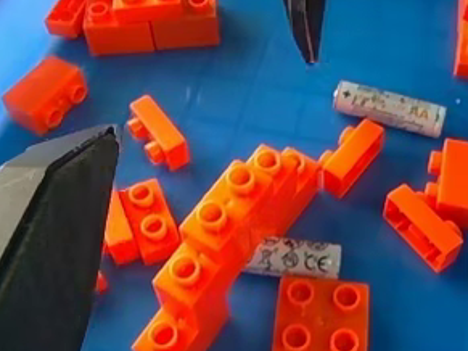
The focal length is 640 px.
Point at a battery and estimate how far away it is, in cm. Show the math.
Position in the image: (396, 110)
Edges: (335, 94), (442, 123)
Size in pixels = √((442 − 335)² + (123 − 94)²) = 111 px
Physical size ≈ 4.5 cm
Depth = focal length × physical size / size in pixels = 640 × 4.5 / 111 = 25.9 cm
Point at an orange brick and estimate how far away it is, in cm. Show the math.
Position in the image: (320, 330)
Edges: (276, 323), (367, 333)
Size in pixels = √((367 − 276)² + (333 − 323)²) = 92 px
Physical size ≈ 2.9 cm
Depth = focal length × physical size / size in pixels = 640 × 2.9 / 92 = 20.2 cm
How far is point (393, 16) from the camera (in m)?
0.312
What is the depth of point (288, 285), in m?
0.211
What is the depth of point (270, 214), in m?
0.213
